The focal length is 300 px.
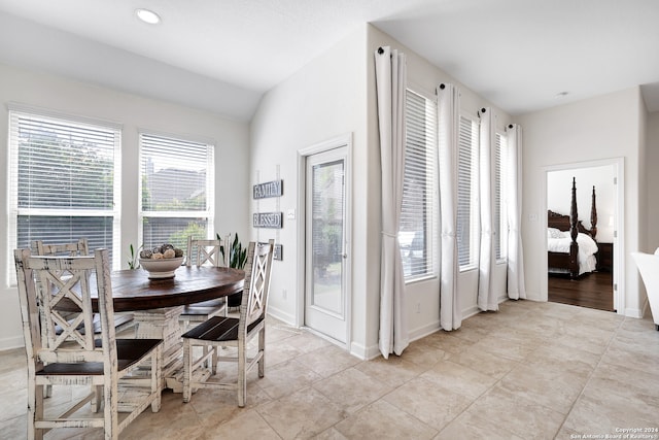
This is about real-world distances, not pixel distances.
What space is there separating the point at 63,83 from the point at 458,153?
4.44 m

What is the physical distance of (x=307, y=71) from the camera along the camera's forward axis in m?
3.47

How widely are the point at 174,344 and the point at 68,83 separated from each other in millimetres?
3042

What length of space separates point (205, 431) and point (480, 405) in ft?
5.80

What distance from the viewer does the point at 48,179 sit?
3.15 m

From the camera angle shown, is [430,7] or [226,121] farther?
[226,121]

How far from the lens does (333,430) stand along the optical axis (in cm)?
179

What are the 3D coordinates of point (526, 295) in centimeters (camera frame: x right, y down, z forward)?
(319, 122, 487)

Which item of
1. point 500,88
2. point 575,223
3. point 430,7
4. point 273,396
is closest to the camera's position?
point 273,396

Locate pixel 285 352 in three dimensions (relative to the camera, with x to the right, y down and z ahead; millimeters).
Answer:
(-413, 1253, 2840)

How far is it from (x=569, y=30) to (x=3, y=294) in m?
5.95

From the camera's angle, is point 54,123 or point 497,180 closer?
point 54,123

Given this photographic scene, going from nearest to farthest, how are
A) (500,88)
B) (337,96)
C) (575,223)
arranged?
(337,96), (500,88), (575,223)

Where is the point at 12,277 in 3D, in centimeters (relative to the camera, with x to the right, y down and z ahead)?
(-312, 57, 297)

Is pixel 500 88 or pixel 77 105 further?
pixel 500 88

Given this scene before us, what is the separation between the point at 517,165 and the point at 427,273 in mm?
2711

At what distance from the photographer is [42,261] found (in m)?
1.43

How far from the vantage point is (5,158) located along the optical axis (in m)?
2.91

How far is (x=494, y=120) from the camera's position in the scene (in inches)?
172

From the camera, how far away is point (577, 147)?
4457mm

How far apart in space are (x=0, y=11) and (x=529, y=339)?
5838mm

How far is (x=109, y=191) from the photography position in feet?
11.5

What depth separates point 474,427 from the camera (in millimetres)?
1819
